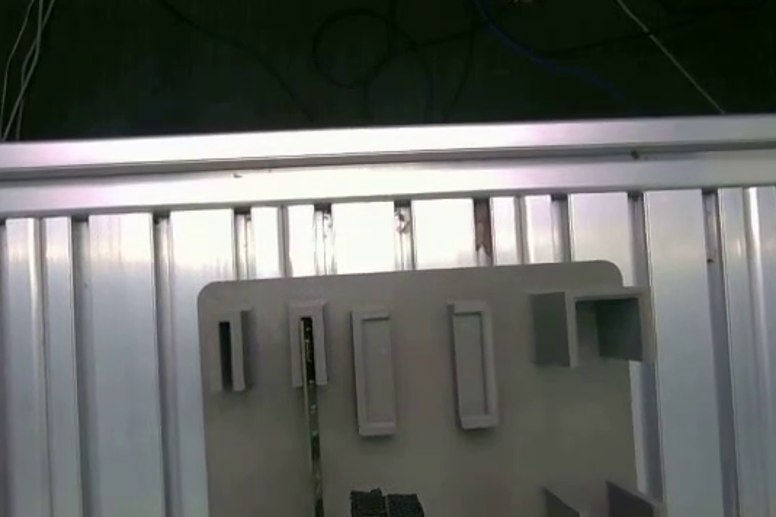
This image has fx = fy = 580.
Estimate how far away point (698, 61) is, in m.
1.158
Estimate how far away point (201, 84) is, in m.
1.116
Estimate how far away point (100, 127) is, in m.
1.109
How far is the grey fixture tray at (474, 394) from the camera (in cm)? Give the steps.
Real size ≈ 20.5 cm
Edges: (207, 444), (629, 422)
Apparent size = √((629 − 207)² + (444 − 422)²) = 423 px
Distance = focal length × real size ÷ apparent size = 580 × 20.5 ÷ 423 = 28.1 cm
